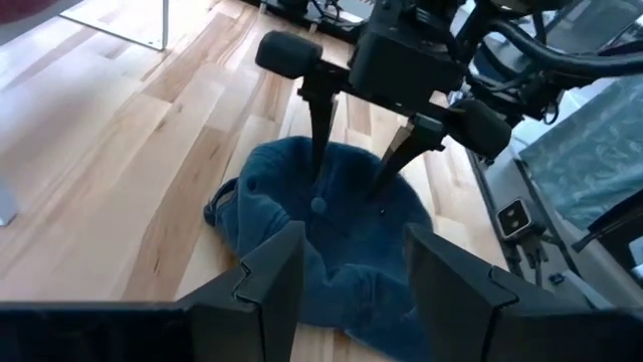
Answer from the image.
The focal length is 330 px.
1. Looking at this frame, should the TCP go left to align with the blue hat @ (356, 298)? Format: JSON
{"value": false}
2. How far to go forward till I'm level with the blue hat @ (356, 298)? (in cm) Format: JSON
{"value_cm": 10.7}
